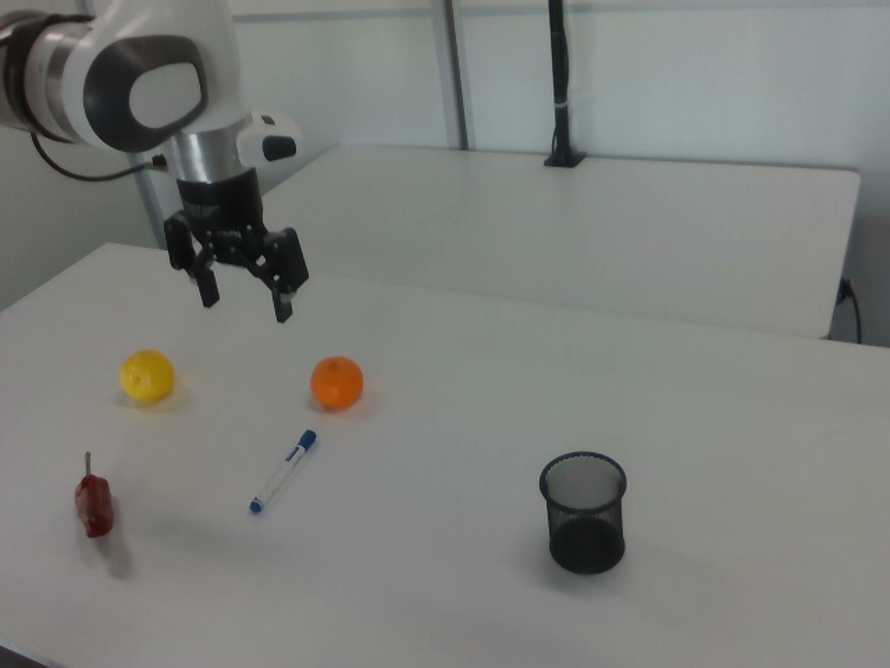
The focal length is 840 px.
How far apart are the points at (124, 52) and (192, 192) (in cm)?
16.6
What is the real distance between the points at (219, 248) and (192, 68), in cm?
21.2
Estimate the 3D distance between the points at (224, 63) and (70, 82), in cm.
13.5
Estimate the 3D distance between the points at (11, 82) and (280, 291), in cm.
30.0
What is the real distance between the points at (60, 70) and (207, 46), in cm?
12.1
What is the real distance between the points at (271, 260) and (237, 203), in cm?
8.0
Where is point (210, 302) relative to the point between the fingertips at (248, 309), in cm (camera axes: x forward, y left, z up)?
0.8, 4.3, 0.8
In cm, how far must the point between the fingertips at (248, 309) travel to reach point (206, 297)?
4.7
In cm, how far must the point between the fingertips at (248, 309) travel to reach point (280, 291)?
6.9
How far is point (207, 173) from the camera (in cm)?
77.1
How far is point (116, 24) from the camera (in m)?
0.663
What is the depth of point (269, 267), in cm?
85.7
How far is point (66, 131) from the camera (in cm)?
68.2
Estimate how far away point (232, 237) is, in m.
0.842
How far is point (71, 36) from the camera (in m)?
0.665
